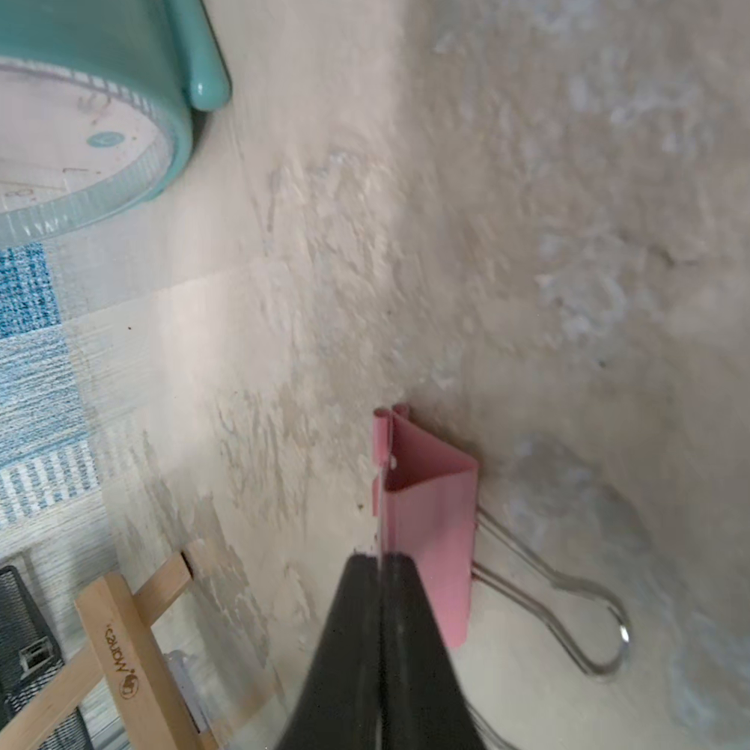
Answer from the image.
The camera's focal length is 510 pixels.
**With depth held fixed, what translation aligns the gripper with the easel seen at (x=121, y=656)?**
14.4 centimetres left and 20.0 centimetres down

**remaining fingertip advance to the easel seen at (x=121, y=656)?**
10.4 centimetres

